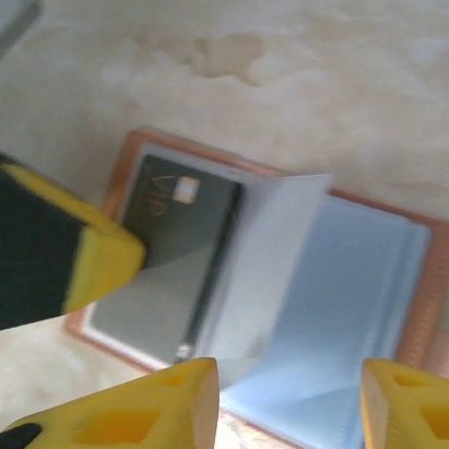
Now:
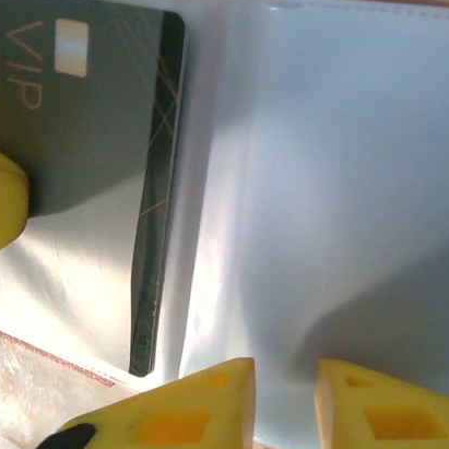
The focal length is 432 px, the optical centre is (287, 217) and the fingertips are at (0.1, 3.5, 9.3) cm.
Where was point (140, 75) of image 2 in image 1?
[218, 208]
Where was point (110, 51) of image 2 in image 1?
[205, 195]
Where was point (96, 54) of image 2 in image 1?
[197, 195]
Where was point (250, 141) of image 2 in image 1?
[265, 242]
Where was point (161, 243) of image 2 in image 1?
[212, 288]
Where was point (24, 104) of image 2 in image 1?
[152, 212]
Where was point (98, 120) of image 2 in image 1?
[191, 224]
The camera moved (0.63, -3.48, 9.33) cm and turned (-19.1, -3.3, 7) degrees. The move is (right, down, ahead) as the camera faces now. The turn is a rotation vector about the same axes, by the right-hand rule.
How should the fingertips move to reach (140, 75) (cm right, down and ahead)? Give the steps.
Same point in image 1: (218, 208)
Lens distortion: small
With the camera's turn undone = (218, 208) rotated by (19.1, 3.3, -7) degrees = (230, 66)
Shift in x = 230 - 140 = 90 px
Pixels from centre = 230 - 287 = -57 px
Depth = (focal length * move right - pixels from centre * move ahead) / shift = (432 * 0.63 - (-57) * 9.33) / 90 = (272.16 - (-531.81)) / 90 = 803.97 / 90 = 8.9 cm
Right of the camera = (x - centre x) * depth / focal length = (140 - 287) * 8.9 / 432 = -3.0 cm
Down from the camera = (y - centre y) * depth / focal length = (75 - 217) * 8.9 / 432 = -2.9 cm
From the fingertips = (right, down, depth) - fingertips = (-3.0, -2.9, 8.9) - (0.1, 3.5, 9.3) = (-3.1, -6.4, -0.4) cm
If I closed now, would that point be between the fingertips? no
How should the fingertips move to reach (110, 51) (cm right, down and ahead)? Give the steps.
Same point in image 1: (205, 195)
Lens distortion: small
With the camera's turn undone = (205, 195) rotated by (19.1, 3.3, -7) degrees = (214, 53)
Shift in x = 214 - 110 = 104 px
Pixels from centre = 214 - 287 = -73 px
Depth = (focal length * move right - pixels from centre * move ahead) / shift = (432 * 0.63 - (-73) * 9.33) / 104 = (272.16 - (-681.09)) / 104 = 953.25 / 104 = 9.2 cm
Right of the camera = (x - centre x) * depth / focal length = (110 - 287) * 9.2 / 432 = -3.8 cm
Down from the camera = (y - centre y) * depth / focal length = (51 - 217) * 9.2 / 432 = -3.5 cm
From the fingertips = (right, down, depth) - fingertips = (-3.8, -3.5, 9.2) - (0.1, 3.5, 9.3) = (-3.9, -7.0, -0.1) cm
If I closed now, would that point be between the fingertips? no
